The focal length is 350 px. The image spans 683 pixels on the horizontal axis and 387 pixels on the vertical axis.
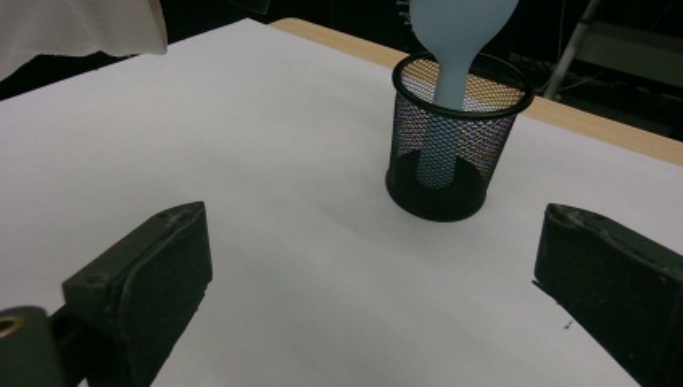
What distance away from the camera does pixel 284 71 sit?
1.418 ft

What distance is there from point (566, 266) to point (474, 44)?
177 mm

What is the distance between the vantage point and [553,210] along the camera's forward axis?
8.3 centimetres

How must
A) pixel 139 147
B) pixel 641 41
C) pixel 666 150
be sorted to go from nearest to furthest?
pixel 139 147, pixel 666 150, pixel 641 41

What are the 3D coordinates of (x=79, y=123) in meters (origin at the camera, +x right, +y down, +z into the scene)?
(-0.262, -0.070, 0.349)

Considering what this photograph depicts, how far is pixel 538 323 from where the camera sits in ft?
0.69

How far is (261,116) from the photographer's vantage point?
0.36 m

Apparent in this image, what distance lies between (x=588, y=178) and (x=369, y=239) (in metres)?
0.21

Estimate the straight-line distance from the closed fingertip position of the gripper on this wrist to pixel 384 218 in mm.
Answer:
157

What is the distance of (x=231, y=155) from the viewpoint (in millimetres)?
318

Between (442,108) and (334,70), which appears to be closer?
(442,108)

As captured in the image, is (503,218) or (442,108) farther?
(503,218)

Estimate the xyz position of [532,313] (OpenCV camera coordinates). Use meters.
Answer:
(0.118, 0.074, 0.214)

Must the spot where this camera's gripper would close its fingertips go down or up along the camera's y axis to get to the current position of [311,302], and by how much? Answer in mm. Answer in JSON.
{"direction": "down", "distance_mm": 61}

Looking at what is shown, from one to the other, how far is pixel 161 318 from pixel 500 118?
0.20 m

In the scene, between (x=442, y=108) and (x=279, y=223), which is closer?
(x=442, y=108)

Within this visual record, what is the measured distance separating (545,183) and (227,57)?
40.0 centimetres

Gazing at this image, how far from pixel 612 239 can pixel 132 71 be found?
1.637ft

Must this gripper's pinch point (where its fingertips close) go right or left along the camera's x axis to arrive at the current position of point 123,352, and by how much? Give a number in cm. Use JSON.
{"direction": "left", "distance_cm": 4.3}

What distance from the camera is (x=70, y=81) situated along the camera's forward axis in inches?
16.02

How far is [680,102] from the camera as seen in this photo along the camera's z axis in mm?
1583

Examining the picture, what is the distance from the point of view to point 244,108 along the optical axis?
14.66 inches

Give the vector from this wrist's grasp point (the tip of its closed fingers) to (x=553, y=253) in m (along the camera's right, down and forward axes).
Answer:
(0.042, 0.008, -0.030)

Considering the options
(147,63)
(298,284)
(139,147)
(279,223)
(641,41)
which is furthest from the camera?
(641,41)

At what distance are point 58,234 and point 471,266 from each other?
29.3 cm

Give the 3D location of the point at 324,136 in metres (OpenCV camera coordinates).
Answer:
(-0.016, -0.055, 0.341)

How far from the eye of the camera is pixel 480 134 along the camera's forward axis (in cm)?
20.8
